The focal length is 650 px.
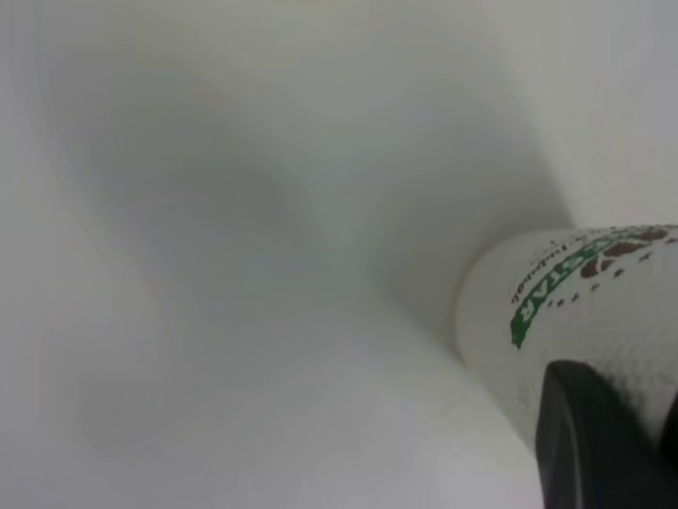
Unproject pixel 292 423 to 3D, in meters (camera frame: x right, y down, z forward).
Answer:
(-0.019, 0.057, 0.230)

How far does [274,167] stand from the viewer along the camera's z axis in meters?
0.218

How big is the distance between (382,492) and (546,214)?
118mm

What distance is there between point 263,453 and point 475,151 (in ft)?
0.429

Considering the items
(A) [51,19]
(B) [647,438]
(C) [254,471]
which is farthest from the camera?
(C) [254,471]

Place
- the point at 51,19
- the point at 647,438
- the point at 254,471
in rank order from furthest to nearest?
1. the point at 254,471
2. the point at 51,19
3. the point at 647,438

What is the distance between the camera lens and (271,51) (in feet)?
0.703

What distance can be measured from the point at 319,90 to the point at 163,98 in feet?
0.166

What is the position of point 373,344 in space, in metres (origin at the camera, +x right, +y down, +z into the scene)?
(0.010, 0.029, 0.233)

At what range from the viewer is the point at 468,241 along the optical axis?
0.235 meters

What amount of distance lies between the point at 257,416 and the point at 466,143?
12.1 cm

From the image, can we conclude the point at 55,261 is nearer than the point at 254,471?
Yes

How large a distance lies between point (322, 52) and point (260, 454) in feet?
0.459

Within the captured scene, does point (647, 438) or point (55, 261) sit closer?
point (647, 438)

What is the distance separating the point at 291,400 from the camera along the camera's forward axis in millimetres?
229

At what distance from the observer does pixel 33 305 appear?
208 mm

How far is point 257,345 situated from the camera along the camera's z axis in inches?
8.83

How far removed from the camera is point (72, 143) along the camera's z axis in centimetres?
20.5

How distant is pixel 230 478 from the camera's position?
22.7cm

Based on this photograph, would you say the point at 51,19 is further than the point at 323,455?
No

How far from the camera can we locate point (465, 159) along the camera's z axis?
9.12 inches

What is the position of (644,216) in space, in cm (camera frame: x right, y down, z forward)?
(11.3, -1.7, 24.8)
